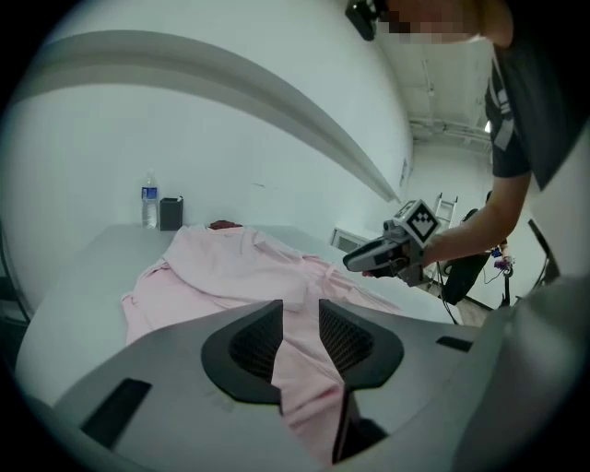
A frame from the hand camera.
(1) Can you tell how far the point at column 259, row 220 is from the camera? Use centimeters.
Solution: 79.2 cm
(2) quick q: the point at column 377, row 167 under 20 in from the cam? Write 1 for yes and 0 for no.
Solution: 0
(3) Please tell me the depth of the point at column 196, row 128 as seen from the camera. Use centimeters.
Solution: 41.7 cm
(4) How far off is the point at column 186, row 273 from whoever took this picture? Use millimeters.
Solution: 260 mm
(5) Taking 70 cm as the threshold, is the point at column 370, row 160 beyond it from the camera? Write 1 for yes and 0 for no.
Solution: 1
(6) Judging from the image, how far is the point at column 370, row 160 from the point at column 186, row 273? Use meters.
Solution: 1.479 m
